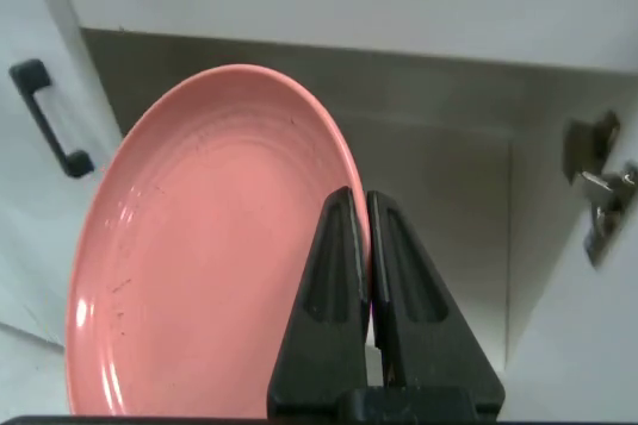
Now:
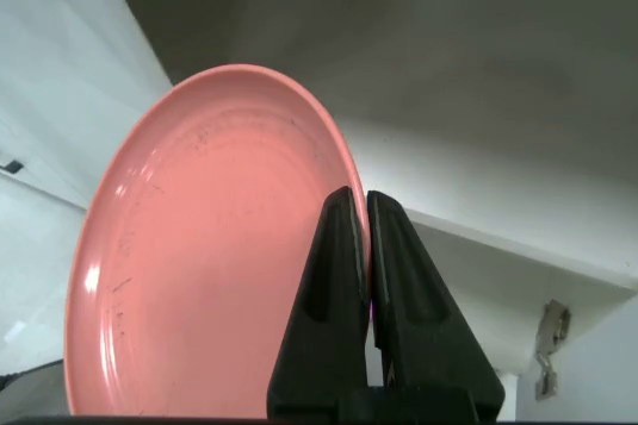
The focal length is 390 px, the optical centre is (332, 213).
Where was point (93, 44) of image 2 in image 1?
hidden
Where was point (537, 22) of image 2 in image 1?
[432, 189]
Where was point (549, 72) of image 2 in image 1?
[441, 225]
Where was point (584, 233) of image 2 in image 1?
hidden
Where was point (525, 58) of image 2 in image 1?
[425, 215]
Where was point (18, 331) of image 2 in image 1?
out of view
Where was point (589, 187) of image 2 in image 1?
[470, 310]
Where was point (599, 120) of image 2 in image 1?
[475, 261]
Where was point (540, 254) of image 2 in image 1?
hidden
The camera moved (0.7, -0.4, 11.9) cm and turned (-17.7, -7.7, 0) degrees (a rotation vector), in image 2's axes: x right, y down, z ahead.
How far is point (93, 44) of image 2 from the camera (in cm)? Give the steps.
In image 1: hidden, so can't triangulate
Depth by eye ≈ 25.6 cm
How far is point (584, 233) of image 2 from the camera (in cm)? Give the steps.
In image 1: hidden, so can't triangulate
Depth by eye ≈ 30.1 cm
